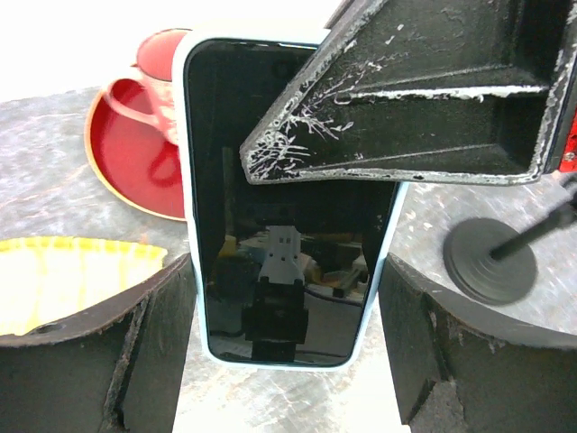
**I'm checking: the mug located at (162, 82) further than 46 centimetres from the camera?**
no

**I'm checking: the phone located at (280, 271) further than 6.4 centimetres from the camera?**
yes

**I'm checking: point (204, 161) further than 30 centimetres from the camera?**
no

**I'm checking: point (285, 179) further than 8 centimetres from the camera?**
yes

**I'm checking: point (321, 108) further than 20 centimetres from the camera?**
no

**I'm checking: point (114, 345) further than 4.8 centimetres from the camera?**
yes

